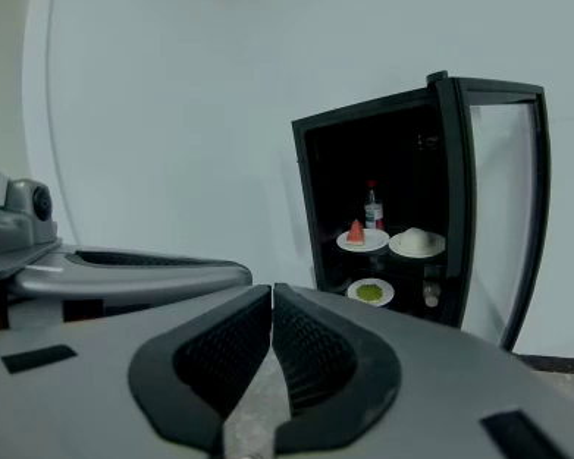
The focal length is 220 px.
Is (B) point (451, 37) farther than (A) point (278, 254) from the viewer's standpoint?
No

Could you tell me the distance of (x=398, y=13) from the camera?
462mm

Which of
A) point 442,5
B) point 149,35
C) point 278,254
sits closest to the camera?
point 442,5

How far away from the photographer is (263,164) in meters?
1.119

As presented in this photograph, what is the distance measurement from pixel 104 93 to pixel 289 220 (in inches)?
39.22

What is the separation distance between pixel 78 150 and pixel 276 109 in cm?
84.8

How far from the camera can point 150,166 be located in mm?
746

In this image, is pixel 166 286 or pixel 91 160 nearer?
pixel 166 286

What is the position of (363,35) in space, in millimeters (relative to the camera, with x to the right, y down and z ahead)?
(286, -655, 568)

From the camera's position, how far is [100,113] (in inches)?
22.35

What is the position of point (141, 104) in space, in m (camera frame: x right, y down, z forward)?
(-0.563, -0.454, 0.657)

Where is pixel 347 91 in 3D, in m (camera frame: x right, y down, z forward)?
(0.235, -0.501, 0.707)

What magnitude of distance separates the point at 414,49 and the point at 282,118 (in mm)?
619

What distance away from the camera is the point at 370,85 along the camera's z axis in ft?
2.109

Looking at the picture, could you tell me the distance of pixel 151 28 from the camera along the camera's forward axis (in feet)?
1.881

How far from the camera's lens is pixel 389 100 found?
0.359 meters

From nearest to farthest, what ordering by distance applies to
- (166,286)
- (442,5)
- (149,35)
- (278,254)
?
(166,286) → (442,5) → (149,35) → (278,254)

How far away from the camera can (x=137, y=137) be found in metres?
0.682

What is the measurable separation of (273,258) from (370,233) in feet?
2.335

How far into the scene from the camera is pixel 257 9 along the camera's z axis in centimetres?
75.4

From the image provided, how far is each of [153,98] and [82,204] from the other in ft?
1.595

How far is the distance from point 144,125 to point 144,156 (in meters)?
0.122

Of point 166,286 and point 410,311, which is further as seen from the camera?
point 410,311
